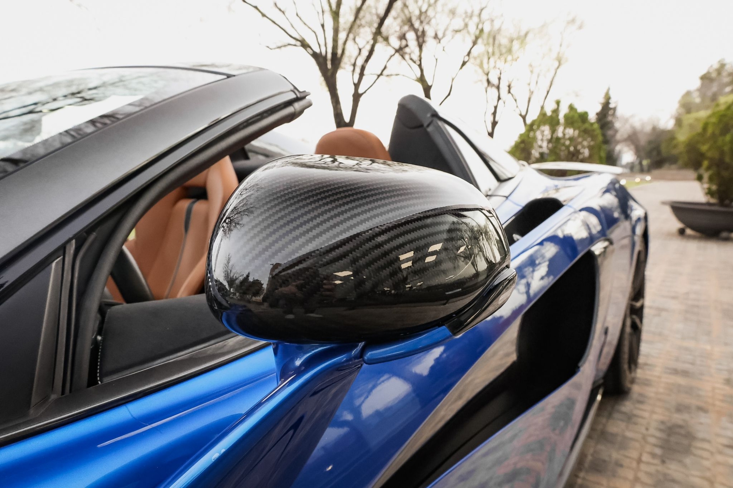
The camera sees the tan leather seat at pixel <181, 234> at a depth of 153 cm.
